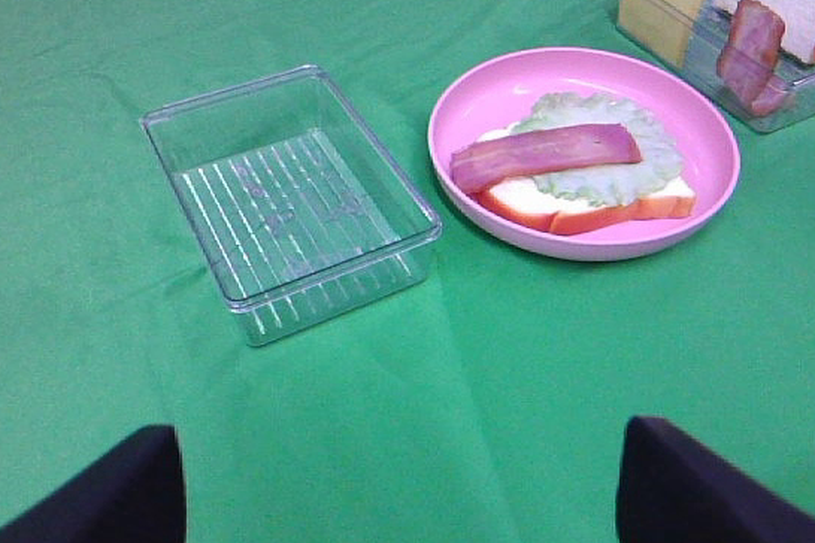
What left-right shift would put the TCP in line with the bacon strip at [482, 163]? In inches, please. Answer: Around 2.5 in to the right.
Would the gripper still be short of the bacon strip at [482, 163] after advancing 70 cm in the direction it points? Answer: No.
